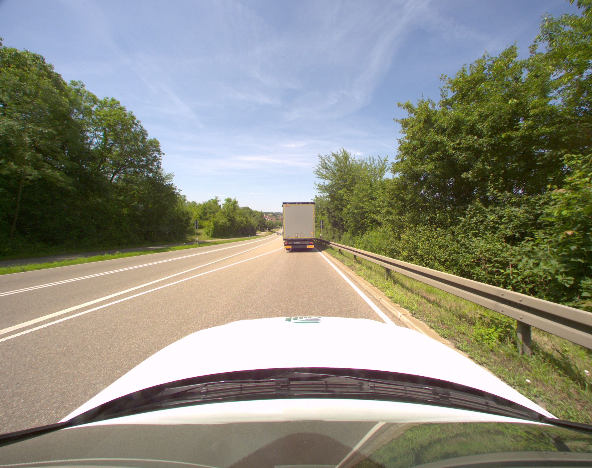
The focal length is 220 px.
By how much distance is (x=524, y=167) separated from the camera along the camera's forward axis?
5.63 meters

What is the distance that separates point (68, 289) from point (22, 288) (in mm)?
1620

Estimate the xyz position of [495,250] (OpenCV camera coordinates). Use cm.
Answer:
(456, 40, 518)

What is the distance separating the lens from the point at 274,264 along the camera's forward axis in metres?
11.0

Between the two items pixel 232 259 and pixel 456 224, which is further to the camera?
pixel 232 259

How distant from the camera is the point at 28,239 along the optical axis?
17.5 m

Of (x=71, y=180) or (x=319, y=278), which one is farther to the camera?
(x=71, y=180)

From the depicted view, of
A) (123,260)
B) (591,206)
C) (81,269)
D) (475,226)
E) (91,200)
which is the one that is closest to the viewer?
(591,206)

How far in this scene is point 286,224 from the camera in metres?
17.5

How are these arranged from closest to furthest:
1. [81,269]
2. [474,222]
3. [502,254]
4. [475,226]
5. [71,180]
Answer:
1. [502,254]
2. [475,226]
3. [474,222]
4. [81,269]
5. [71,180]

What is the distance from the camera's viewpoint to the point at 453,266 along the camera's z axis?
21.2 ft

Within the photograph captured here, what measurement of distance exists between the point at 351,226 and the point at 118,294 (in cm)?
1857

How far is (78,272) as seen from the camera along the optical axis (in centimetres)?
927

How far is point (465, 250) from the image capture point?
6.42 meters

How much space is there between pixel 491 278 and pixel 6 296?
1211 centimetres

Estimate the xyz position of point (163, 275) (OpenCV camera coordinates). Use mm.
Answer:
(-5191, 1586, 8390)

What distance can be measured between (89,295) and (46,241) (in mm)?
22105

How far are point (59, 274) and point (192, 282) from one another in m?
6.20

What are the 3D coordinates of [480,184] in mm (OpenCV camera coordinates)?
(5088, -1332, 6236)

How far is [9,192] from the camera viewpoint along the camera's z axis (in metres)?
16.4

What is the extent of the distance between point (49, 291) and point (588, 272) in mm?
11443

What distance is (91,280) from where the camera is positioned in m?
7.67

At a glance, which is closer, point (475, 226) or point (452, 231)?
point (475, 226)
